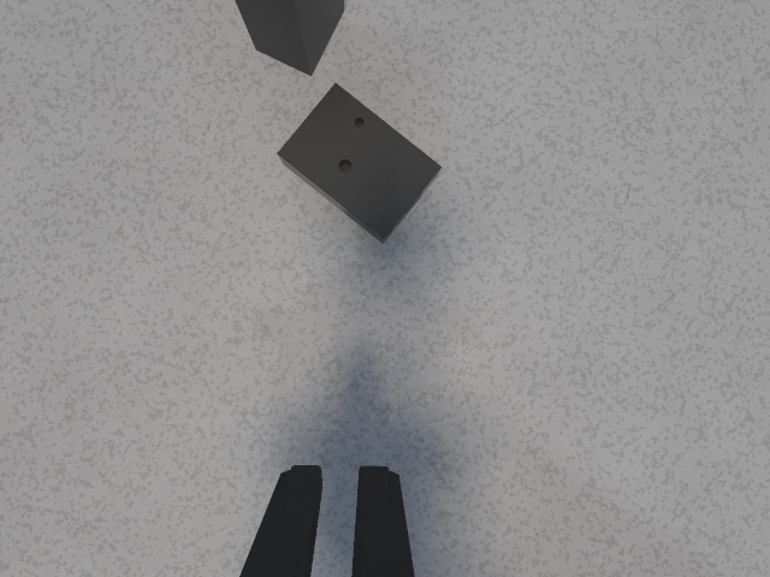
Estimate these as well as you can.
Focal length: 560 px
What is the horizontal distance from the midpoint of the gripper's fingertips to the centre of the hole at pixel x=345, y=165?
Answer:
102 mm.
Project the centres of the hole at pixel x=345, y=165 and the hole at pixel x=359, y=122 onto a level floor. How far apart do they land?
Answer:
21 mm.
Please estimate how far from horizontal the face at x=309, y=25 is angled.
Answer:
90°.
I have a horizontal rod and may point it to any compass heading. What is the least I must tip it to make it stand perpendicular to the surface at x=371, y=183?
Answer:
90°.
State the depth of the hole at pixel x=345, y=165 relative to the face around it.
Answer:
8 mm.
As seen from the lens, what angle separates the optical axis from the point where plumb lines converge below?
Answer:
3°.
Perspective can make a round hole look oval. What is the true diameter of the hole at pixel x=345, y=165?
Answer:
6 mm.
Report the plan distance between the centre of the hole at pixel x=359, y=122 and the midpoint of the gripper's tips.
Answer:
122 mm.
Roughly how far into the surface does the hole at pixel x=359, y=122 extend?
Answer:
6 mm.
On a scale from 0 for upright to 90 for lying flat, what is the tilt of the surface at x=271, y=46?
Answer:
0°.
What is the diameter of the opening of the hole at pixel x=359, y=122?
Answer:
4 mm.
